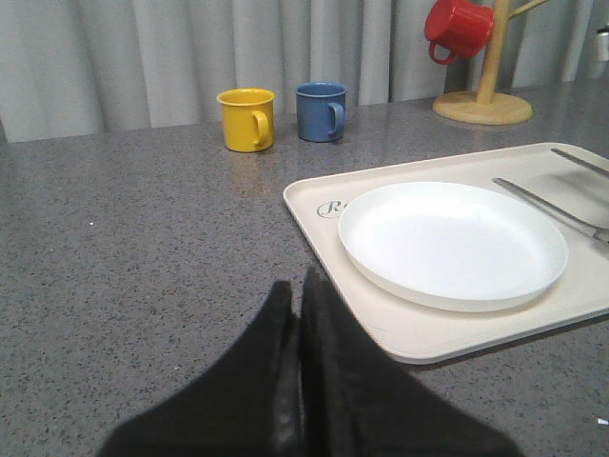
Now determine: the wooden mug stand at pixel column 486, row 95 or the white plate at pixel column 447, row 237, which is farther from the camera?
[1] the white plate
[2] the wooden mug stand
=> [2] the wooden mug stand
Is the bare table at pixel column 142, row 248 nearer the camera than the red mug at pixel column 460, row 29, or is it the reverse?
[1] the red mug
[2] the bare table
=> [2] the bare table
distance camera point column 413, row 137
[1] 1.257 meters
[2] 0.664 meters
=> [2] 0.664 meters
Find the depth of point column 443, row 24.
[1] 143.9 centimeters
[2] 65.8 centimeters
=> [2] 65.8 centimeters
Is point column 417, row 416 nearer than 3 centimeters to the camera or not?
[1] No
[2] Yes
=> [1] No
